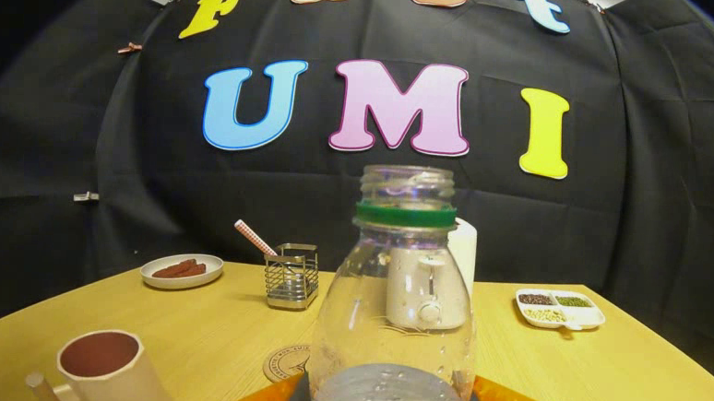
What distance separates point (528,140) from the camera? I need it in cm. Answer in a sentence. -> It's about 69.2 cm away.
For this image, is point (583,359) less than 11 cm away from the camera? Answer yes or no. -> no
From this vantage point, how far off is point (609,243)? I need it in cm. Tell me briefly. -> 65.2 cm, roughly.
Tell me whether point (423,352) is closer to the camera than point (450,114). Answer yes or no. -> yes
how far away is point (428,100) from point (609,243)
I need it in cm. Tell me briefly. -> About 69.6 cm.
